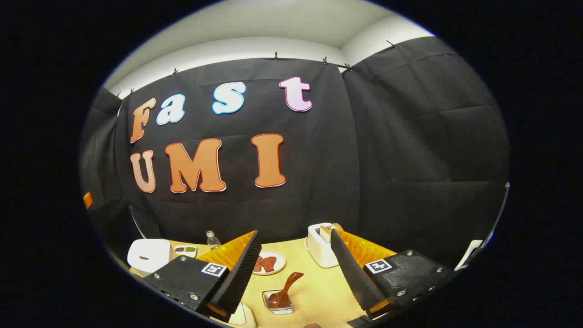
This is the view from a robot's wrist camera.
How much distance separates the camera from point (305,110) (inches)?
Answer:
30.8
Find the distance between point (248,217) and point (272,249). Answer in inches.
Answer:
9.4
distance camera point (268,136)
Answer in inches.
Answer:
28.9
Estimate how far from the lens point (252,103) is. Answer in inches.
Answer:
28.1
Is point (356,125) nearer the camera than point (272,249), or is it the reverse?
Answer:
point (272,249)
